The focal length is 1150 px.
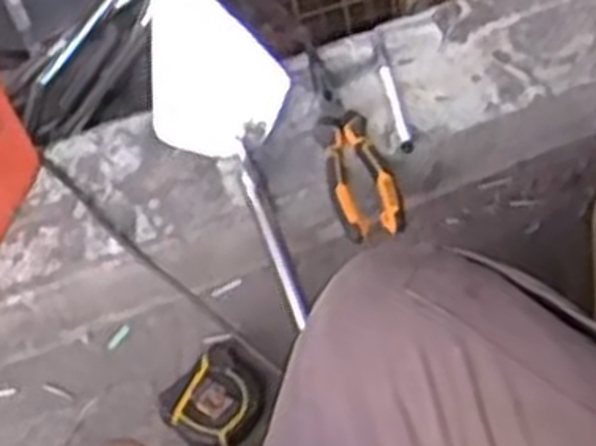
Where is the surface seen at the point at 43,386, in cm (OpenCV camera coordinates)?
(-23.1, 14.9, 105.9)

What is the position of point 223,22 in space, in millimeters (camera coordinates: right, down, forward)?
(-64, -174, 1017)

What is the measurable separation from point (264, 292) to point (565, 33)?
37.8 centimetres

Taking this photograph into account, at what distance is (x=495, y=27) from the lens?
3.586 ft

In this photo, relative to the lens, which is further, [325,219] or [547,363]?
[325,219]

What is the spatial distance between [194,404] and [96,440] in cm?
10.7

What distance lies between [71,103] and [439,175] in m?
0.472

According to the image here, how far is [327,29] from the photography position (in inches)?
46.75

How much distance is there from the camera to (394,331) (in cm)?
53.6

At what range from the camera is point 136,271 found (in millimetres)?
1019

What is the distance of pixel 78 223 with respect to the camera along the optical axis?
103.0 centimetres

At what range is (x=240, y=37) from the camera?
1.020 meters

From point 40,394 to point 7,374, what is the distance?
39mm

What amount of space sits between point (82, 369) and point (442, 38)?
1.494 feet

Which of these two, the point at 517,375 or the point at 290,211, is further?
the point at 290,211

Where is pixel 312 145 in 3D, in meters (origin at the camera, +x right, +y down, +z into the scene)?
(0.014, -0.069, 1.040)

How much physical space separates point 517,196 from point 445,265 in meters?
0.562

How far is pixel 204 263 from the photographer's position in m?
1.030

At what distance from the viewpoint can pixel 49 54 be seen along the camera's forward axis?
4.464 feet

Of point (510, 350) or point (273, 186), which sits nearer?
point (510, 350)

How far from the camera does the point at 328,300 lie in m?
0.579
